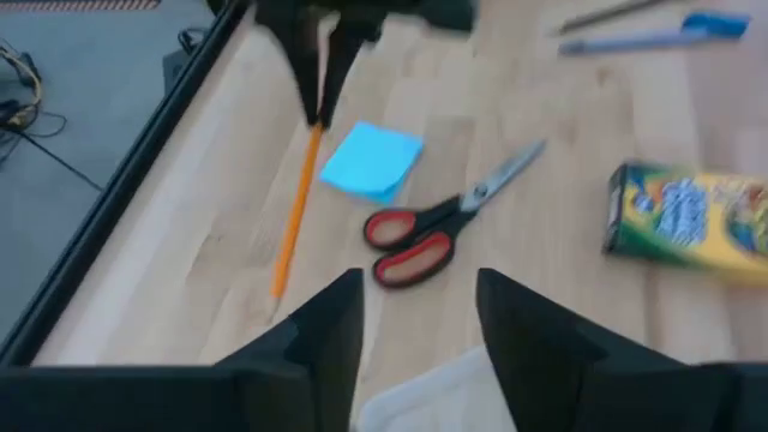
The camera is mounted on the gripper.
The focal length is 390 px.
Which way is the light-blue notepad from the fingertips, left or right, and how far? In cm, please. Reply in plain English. 3.0 centimetres left to line up with the light-blue notepad.
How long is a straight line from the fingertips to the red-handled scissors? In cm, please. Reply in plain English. 21.6 centimetres from the fingertips.
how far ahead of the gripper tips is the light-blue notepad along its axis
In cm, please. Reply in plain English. 26.4 centimetres more.
